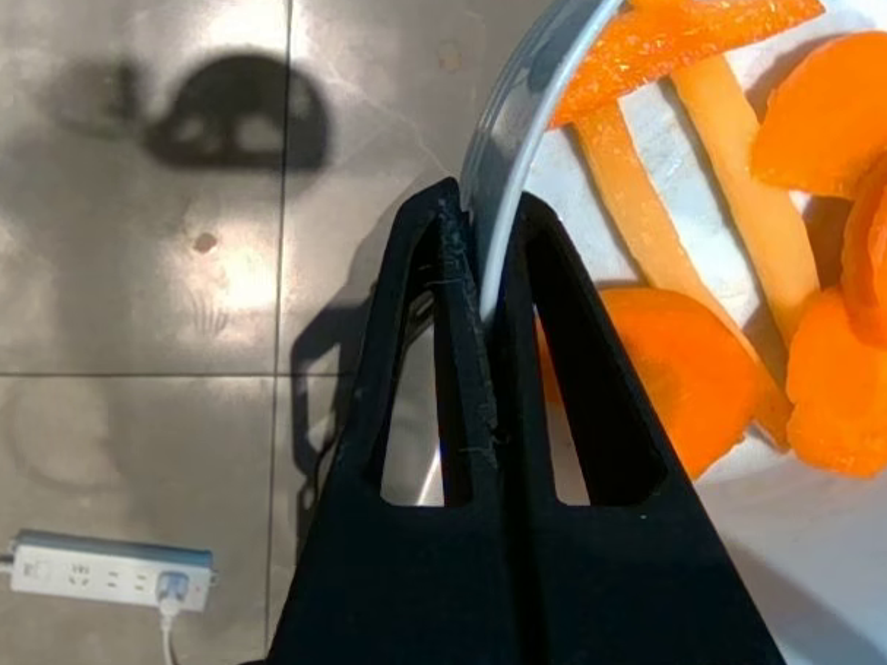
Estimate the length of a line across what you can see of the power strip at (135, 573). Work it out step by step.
Actual span ≈ 21.0 cm
Endpoints: (14, 559), (212, 583)
Span in the image = √((212 - 14)² + (583 - 559)²) = 199 px
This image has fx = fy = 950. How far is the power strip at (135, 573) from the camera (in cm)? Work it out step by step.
Distance from the camera = focal length × actual span / span in the image = 950 × 21.0 / 199 = 100.3 cm
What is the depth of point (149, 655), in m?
1.08
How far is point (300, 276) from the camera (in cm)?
102.2
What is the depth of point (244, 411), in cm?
104.2
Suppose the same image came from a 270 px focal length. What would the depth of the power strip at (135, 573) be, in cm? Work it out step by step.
Distance from the camera = focal length × actual span / span in the image = 270 × 21.0 / 199 = 28.5 cm
